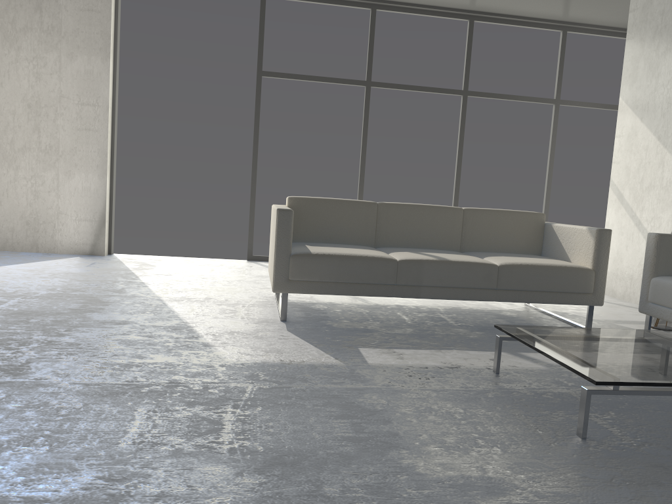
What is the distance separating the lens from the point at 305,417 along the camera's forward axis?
1781 millimetres

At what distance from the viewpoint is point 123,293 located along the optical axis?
11.6 ft

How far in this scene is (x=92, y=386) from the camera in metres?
1.92

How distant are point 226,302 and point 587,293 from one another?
2072 millimetres

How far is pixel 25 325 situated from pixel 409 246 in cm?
220

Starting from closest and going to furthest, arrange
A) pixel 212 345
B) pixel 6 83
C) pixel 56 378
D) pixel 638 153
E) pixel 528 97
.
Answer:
pixel 56 378, pixel 212 345, pixel 638 153, pixel 6 83, pixel 528 97

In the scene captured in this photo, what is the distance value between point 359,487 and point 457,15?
516 cm

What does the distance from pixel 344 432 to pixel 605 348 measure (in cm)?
106

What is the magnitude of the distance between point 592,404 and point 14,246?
481cm

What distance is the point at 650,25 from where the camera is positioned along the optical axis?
14.7 feet

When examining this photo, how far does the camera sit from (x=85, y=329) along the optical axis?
263cm

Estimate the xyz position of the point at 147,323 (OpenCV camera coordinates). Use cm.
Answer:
(-91, 35, 283)

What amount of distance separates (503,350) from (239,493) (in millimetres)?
1765

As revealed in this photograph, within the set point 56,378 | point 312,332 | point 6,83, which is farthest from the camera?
point 6,83

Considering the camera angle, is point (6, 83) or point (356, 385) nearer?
point (356, 385)

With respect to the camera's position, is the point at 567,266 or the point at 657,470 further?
the point at 567,266

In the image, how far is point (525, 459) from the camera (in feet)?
5.20

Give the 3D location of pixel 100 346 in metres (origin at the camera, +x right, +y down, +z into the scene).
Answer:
(-0.97, 0.39, 2.39)

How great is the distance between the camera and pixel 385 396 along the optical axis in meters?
2.01

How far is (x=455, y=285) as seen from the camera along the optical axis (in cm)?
315

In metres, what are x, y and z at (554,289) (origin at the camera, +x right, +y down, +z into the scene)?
(1.22, 0.21, 3.24)

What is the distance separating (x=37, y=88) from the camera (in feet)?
16.3

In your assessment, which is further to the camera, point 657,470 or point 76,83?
point 76,83
